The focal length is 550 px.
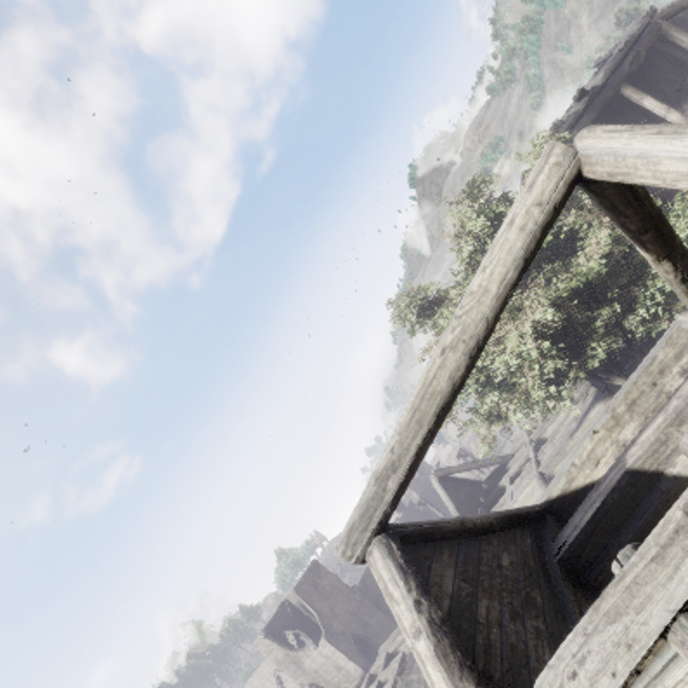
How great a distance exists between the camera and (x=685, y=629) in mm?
3007

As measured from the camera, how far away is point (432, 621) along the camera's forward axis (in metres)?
5.09

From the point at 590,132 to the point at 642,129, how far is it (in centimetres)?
57

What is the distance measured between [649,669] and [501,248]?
12.4 feet

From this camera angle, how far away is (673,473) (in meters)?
7.24

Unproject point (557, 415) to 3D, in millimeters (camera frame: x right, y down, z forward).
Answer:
(11536, 3926, 29371)

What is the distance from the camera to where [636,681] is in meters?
3.15

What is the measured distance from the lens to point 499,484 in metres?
28.8

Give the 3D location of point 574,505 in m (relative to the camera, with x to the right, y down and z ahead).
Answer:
(4.29, 3.01, 9.99)

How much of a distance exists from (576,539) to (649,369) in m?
3.57

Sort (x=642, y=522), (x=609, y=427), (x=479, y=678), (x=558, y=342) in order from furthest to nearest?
(x=558, y=342) > (x=609, y=427) > (x=642, y=522) > (x=479, y=678)

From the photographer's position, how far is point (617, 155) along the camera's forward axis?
15.7 feet

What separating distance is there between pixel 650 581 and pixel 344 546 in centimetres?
394

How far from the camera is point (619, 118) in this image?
2339 centimetres

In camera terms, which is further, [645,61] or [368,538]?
[645,61]

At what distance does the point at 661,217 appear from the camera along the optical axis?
21.1 feet

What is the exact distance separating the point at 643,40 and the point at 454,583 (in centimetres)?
2243

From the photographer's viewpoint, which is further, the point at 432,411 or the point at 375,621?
the point at 375,621

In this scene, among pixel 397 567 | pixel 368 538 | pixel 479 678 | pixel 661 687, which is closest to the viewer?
pixel 661 687

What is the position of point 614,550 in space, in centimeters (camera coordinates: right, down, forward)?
(381, 291, 752)

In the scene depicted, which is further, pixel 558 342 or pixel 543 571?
pixel 558 342

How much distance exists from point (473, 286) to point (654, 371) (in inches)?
222

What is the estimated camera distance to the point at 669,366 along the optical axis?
944 cm
